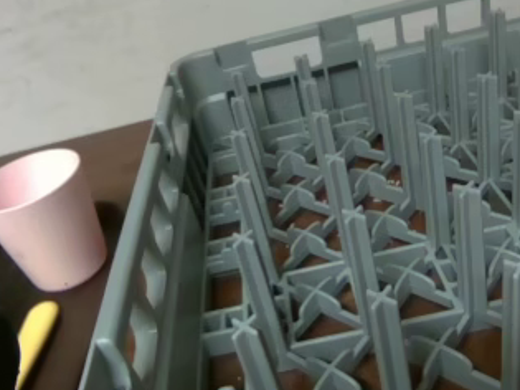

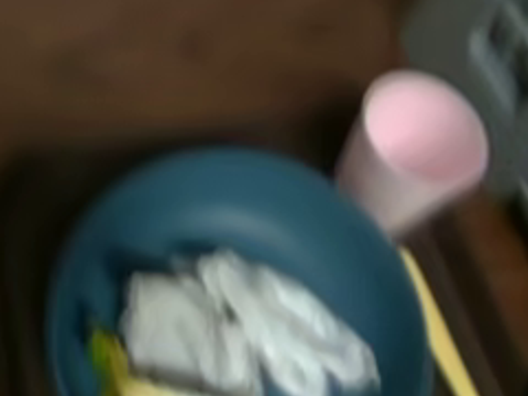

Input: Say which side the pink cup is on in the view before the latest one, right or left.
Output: left
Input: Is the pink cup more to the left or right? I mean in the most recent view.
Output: right
